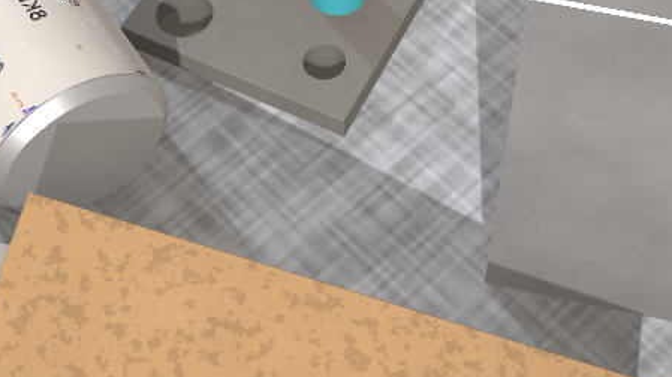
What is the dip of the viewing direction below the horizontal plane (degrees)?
61
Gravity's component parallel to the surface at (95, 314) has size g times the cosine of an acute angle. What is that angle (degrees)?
73
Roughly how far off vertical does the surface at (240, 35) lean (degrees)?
90
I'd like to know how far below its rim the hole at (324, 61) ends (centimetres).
0.9
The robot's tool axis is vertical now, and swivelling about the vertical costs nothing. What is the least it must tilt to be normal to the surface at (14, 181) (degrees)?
90
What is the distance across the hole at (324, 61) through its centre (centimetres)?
1.6
